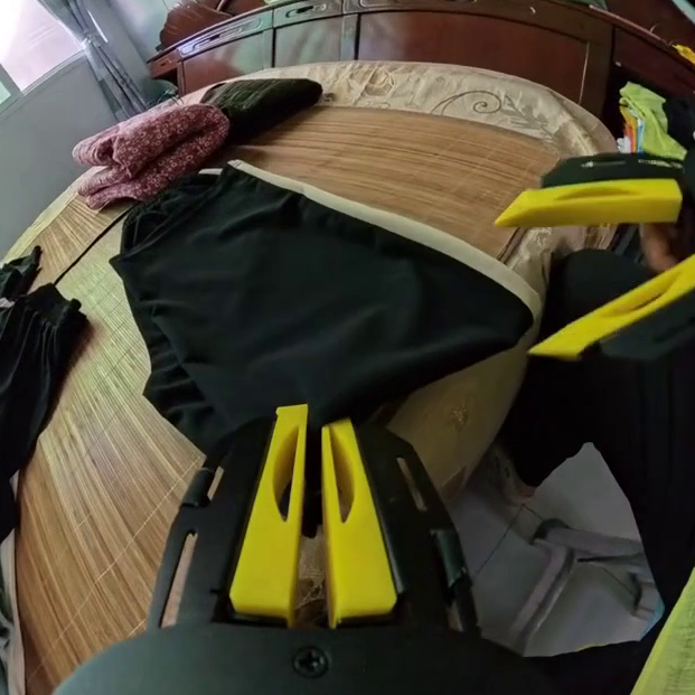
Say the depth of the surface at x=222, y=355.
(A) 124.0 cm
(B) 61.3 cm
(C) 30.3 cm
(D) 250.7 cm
C
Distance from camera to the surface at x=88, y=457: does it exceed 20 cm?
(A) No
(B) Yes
B
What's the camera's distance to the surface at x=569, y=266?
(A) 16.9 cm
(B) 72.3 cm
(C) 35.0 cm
C
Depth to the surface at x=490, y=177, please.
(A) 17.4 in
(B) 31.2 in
A
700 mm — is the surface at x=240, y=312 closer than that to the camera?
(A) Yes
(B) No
A
